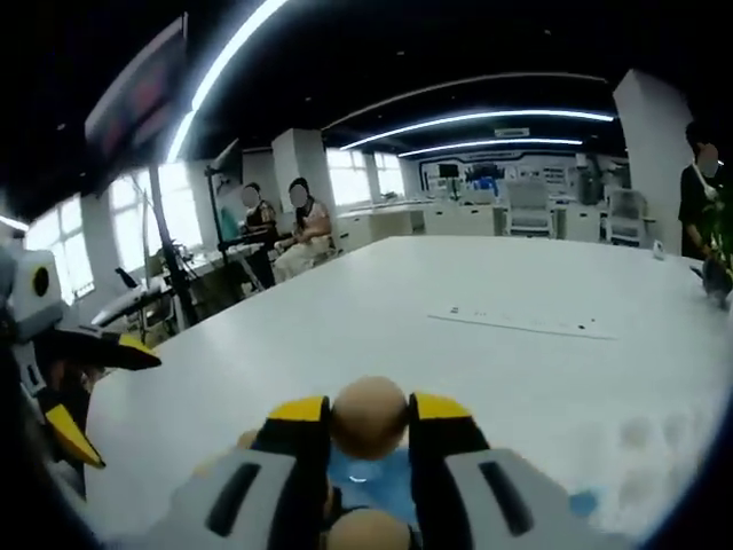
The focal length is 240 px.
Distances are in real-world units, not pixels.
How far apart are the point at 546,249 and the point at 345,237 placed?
3015 mm

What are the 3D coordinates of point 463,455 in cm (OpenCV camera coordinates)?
(2.7, 5.0, 5.3)

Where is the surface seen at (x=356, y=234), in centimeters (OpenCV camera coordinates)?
(-17.8, -67.3, 323.1)

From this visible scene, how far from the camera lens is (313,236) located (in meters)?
2.128

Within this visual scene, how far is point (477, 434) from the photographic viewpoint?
0.063 meters

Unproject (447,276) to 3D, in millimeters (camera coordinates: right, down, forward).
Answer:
(164, -15, 491)

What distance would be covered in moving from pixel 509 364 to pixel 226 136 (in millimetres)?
4756

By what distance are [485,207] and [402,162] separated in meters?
4.564

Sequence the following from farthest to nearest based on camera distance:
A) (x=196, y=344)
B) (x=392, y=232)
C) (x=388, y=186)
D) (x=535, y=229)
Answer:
(x=388, y=186), (x=392, y=232), (x=535, y=229), (x=196, y=344)

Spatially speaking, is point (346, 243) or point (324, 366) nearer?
point (324, 366)

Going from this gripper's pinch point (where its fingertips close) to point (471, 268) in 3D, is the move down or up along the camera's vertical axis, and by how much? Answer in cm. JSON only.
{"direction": "up", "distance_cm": 8.9}

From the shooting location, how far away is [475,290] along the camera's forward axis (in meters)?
0.404

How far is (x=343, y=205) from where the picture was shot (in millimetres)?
5311

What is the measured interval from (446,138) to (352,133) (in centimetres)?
249.8

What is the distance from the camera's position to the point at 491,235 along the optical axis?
83.56 inches

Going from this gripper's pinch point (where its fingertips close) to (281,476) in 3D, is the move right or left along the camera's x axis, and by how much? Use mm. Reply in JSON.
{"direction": "left", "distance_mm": 35}

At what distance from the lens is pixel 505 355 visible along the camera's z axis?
23.1cm

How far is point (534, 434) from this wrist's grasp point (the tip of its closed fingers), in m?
0.137

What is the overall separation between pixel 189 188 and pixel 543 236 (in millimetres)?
5304

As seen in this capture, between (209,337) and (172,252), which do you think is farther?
(172,252)

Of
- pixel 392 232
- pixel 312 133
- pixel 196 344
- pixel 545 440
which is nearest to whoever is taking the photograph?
pixel 545 440

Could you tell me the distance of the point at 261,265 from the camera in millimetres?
2146

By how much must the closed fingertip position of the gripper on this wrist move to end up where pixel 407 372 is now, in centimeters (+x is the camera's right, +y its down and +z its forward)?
(2.9, 4.1, 11.6)

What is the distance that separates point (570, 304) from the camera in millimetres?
284

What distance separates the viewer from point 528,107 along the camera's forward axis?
108.39 inches

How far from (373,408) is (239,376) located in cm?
25.7

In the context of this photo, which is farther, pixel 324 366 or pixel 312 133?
pixel 312 133
